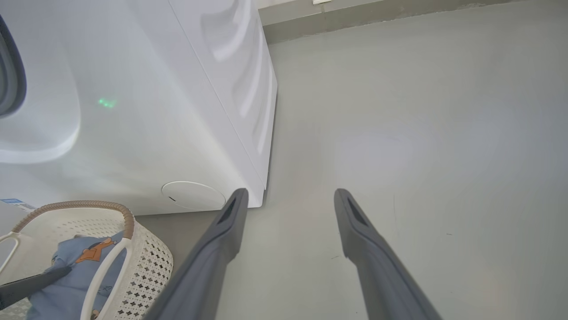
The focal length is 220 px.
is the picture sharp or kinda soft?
a bit soft and hazy
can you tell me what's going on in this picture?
a two-fingered gripper is held over a plain grey floor, next to a white appliance that looks like a washing machine and a basket with blue fabric in it.
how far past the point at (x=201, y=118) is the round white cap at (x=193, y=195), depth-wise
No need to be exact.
roughly 134 millimetres
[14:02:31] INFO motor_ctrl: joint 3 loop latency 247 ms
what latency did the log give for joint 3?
247 ms
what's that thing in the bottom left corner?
it's a cream-coloured plastic basket with holes in its side and some blue cloth inside.
